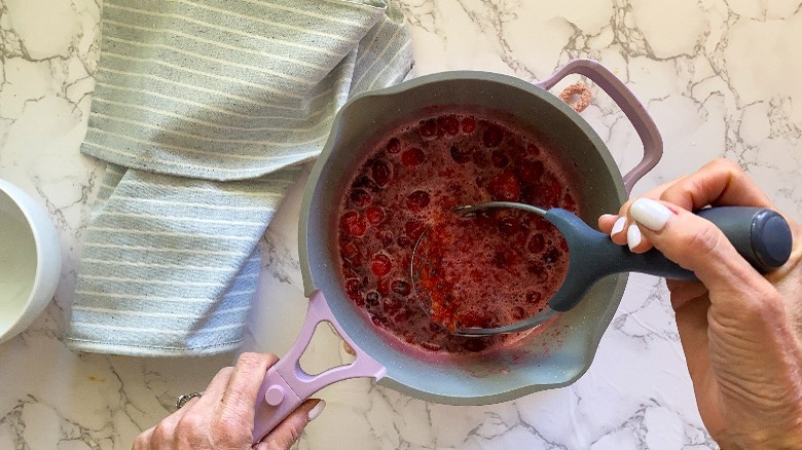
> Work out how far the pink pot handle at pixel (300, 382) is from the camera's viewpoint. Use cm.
Around 57.5 cm
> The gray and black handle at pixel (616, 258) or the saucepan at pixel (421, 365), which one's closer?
The gray and black handle
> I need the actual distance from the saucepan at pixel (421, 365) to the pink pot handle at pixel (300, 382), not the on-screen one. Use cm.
Around 9.6 cm
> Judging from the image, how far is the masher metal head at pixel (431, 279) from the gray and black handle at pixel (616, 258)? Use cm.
Around 16.9 cm
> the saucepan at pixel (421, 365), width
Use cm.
Around 20.3 cm
